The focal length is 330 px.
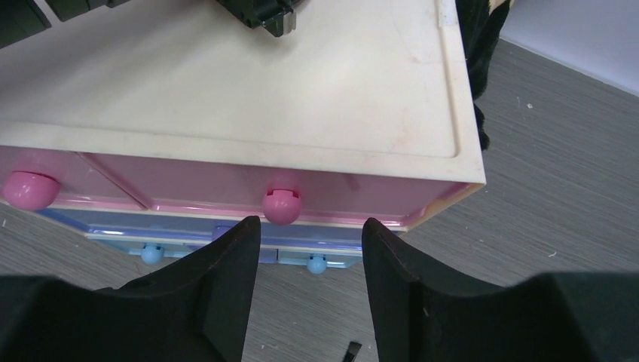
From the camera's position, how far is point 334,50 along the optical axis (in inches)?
5.85

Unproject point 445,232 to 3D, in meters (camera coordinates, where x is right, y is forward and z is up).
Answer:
(0.149, 0.371, -0.054)

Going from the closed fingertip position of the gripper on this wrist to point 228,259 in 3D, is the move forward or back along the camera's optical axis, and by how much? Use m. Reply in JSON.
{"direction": "back", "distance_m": 0.053}

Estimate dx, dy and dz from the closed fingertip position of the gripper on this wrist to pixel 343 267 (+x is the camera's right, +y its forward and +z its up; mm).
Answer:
(32, 190, -67)

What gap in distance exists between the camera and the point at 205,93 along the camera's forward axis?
13.5 centimetres

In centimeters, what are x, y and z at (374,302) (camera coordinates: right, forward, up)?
(2.2, 11.9, -4.3)

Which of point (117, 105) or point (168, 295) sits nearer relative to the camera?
point (168, 295)

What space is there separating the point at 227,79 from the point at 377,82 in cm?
6.5

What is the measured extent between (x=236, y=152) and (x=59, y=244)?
0.304 m

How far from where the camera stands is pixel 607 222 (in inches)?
16.19

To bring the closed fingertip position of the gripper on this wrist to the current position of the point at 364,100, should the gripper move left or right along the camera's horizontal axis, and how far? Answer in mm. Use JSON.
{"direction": "right", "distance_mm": 24}

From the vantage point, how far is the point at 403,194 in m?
0.146

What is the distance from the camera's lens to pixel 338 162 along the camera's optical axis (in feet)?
0.424

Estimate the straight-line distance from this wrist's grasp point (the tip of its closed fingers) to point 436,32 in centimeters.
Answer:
11.2

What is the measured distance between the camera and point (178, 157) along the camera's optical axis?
124 millimetres

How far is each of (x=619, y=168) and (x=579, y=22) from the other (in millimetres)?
214

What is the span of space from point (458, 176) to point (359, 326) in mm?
242

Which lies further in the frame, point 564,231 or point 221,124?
point 564,231

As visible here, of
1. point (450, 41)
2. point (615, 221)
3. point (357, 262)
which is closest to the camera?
point (450, 41)

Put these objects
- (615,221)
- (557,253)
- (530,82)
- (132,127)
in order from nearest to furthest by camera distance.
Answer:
(132,127) → (557,253) → (615,221) → (530,82)

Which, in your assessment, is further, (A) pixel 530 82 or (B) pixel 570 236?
(A) pixel 530 82

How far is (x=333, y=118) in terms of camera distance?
13.7 cm

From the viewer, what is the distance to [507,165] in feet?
1.352

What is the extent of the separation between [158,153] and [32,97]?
2.15 inches

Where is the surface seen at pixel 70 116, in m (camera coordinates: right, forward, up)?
(-0.095, 0.125, 0.027)

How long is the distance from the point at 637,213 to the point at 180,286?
57.2cm

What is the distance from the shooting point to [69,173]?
14.1cm
